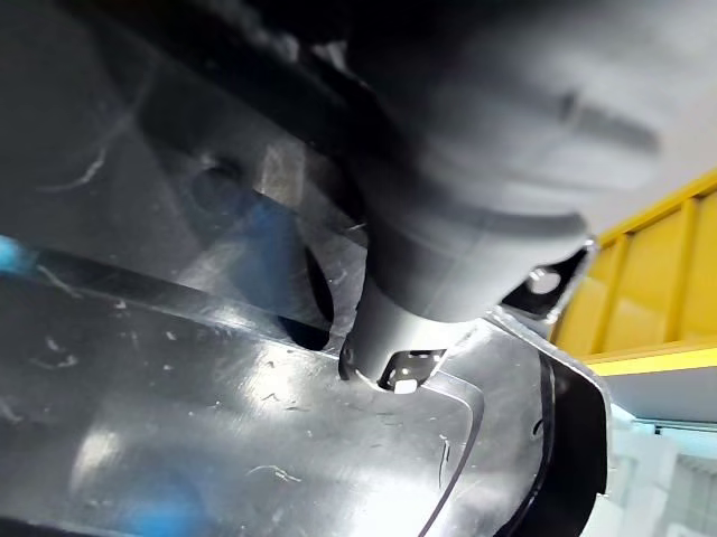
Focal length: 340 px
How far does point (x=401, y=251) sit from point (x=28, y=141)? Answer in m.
approx. 0.088 metres
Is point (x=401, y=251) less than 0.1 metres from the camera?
yes
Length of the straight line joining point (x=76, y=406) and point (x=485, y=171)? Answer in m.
approx. 0.121 metres
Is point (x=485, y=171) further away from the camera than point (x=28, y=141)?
no
